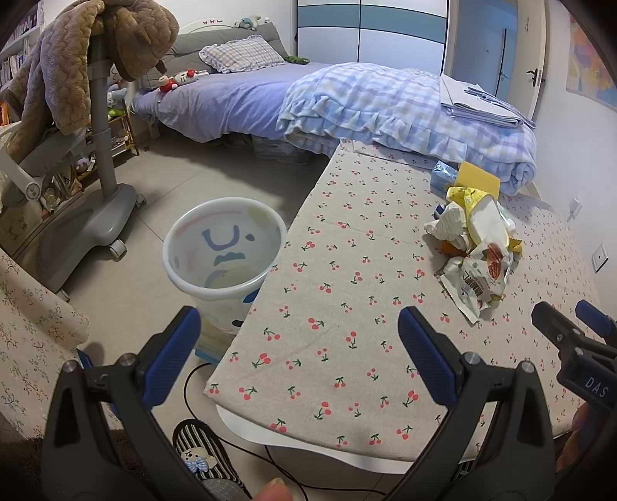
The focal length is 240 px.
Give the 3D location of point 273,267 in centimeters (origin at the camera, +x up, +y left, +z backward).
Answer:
(-3.0, 3.1, -28.7)

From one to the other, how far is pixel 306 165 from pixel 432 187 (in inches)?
28.32

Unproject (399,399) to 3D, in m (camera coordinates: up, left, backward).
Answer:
(-0.149, -0.095, -0.175)

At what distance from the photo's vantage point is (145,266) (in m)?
0.654

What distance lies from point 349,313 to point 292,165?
3.052ft

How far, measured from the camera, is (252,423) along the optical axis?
6.45 inches

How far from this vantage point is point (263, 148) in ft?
3.415

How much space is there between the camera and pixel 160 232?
762 mm

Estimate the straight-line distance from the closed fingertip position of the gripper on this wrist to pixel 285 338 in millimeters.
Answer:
112

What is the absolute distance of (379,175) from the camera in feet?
1.433

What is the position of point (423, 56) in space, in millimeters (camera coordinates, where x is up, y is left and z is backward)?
(1762, -1170, -1487)

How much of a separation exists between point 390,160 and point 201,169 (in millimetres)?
916

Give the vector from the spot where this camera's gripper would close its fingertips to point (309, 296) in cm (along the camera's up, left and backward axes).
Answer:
(-2.5, -1.1, -12.8)

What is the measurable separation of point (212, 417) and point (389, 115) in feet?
2.566

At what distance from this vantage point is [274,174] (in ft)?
3.301

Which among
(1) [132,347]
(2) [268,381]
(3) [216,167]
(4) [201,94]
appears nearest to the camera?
(2) [268,381]

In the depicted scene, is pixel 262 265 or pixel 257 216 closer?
pixel 257 216

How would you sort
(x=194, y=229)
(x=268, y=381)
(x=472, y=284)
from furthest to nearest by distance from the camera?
1. (x=194, y=229)
2. (x=472, y=284)
3. (x=268, y=381)

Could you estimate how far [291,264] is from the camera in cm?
28.8

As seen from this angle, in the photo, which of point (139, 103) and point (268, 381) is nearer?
point (268, 381)

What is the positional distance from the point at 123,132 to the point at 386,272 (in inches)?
70.28

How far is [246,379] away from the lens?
0.628ft

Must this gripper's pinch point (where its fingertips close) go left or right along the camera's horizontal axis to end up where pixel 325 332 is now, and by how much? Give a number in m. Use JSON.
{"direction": "right", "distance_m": 0.027}

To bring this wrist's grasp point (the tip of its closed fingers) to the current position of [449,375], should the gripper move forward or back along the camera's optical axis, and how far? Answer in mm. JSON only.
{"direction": "back", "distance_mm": 73}

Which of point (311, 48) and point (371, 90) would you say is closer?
point (371, 90)

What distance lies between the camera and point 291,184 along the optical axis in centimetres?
95.3

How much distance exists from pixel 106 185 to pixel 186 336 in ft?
3.228
